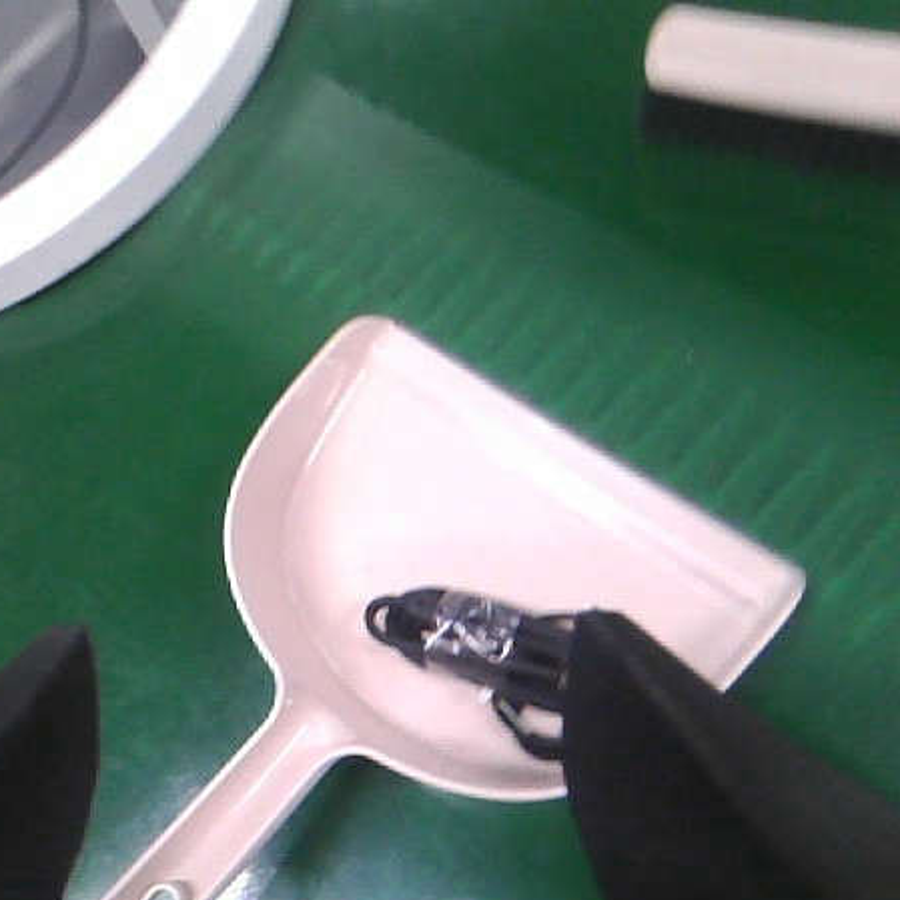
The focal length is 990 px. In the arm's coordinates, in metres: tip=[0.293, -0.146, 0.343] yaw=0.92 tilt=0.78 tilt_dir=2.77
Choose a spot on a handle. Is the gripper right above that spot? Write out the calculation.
Handle: at (211, 840)
Spot straight below the gripper: (508, 776)
Gap right in the image ~ -0.104 m
Gap up in the image ~ -0.023 m
Image right, in the arm's axes = (cos(yaw), sin(yaw)) = (cos(0.92), sin(0.92)) = (0.606, 0.796)
Image up, in the arm's axes = (-sin(yaw), cos(yaw)) = (-0.796, 0.606)
Move = gap right * image right + gap up * image up = -0.104 * (0.606, 0.796) + (-0.023) * (-0.796, 0.606) = (-0.045, -0.097) m
Target = tip + move = (0.293, -0.146) + (-0.045, -0.097) = (0.248, -0.243) m
Distance to move = sqrt((-0.045)**2 + (-0.097)**2) = 0.107 m
Lined up (within 0.02 m)? 0.107 >= 0.02, so no
